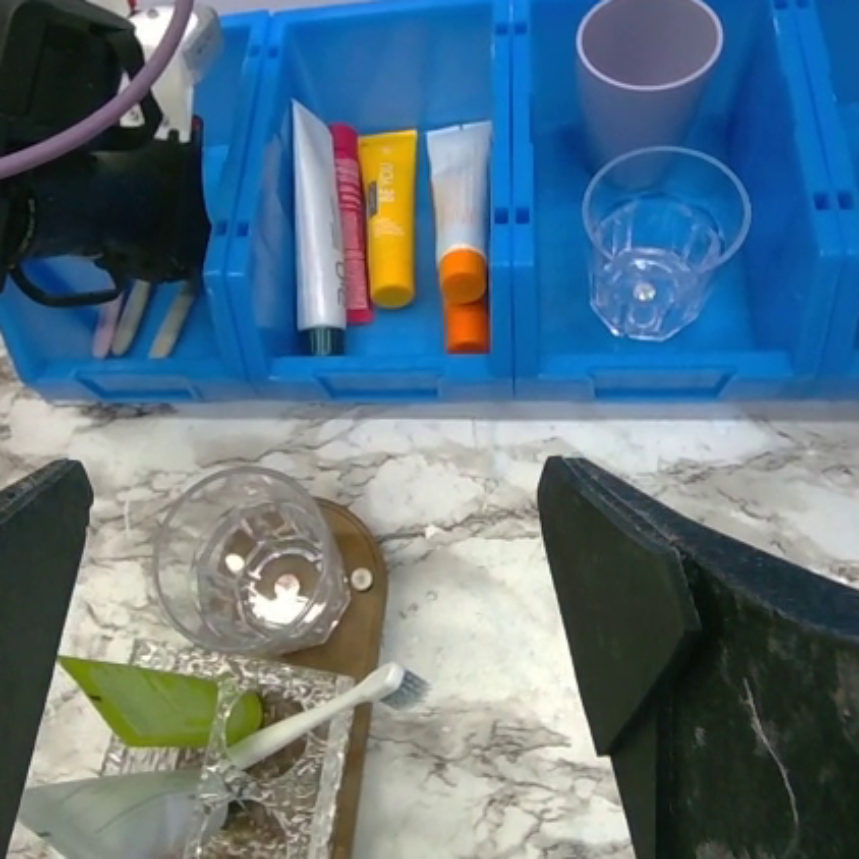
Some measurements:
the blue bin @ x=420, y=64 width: 15 cm.
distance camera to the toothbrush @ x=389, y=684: 27 cm.
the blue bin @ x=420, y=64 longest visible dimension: 25 cm.
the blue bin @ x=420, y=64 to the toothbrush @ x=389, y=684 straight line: 41 cm.
